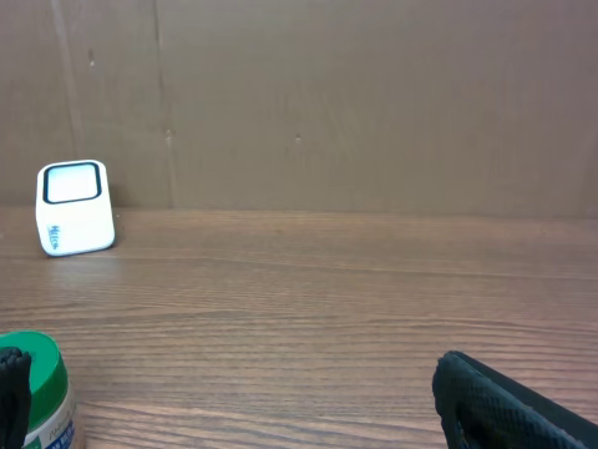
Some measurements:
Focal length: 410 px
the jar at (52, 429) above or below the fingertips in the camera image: below
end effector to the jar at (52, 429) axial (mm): 88
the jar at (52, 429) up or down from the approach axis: down
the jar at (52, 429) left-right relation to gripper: left
